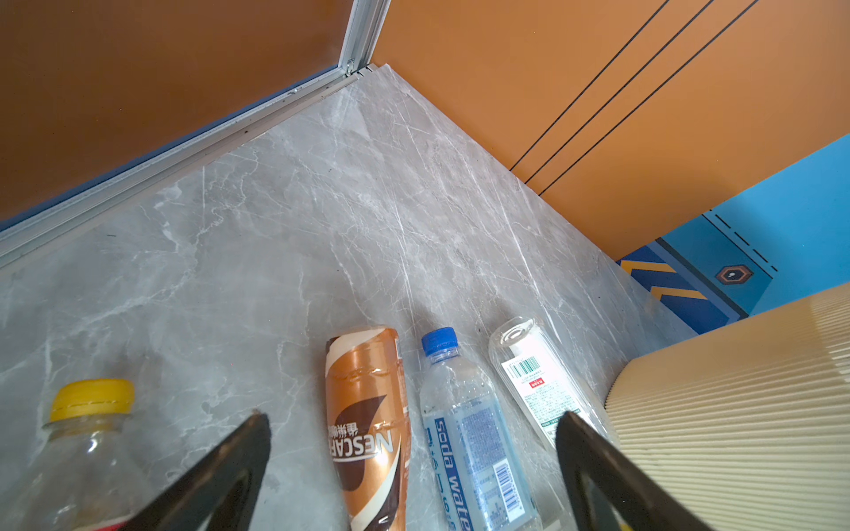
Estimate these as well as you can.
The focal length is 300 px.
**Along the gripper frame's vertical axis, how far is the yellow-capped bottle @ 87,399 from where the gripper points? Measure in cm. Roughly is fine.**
Down 4 cm

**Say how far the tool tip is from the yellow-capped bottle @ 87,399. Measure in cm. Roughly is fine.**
Roughly 17 cm

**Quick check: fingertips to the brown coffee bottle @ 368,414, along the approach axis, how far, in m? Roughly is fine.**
Roughly 0.07 m

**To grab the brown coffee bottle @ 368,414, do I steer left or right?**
Left

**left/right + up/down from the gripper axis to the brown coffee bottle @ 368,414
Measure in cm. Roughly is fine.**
Left 3 cm / down 8 cm

